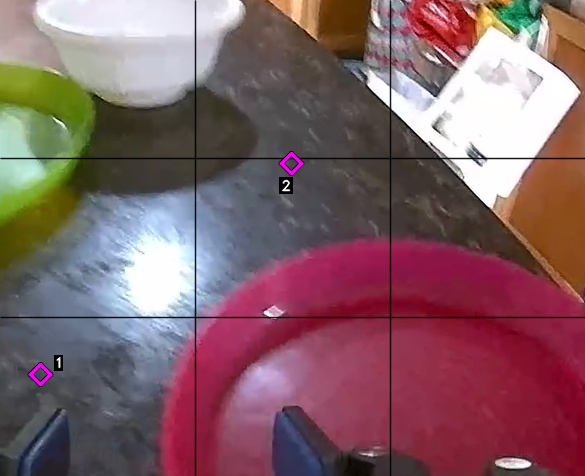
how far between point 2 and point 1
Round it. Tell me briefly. About 19 cm, straight-line.
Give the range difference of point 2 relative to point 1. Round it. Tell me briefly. 14 cm, approximately.
